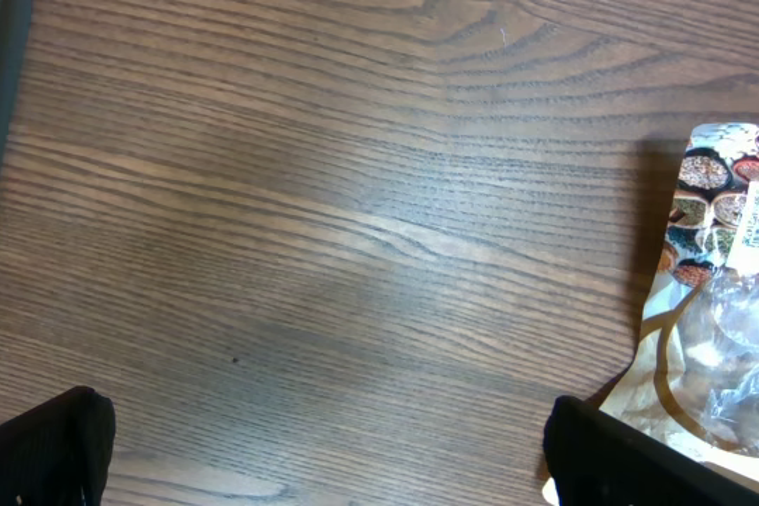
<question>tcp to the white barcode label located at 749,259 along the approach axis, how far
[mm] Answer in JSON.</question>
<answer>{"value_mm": 111}</answer>
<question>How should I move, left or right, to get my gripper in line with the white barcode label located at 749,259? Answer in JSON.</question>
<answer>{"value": "right"}</answer>
